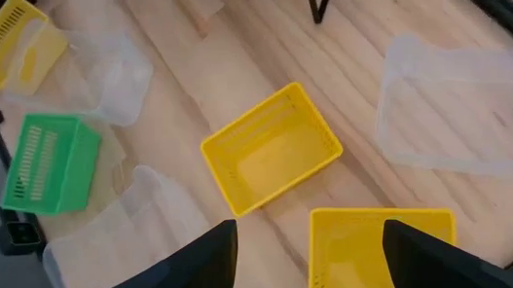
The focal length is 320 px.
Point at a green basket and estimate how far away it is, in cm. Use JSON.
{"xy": [52, 165], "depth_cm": 53.2}
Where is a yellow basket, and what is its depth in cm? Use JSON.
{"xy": [350, 285], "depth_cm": 38.7}
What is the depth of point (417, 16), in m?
0.430
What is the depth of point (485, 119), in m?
0.386
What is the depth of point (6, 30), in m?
0.579
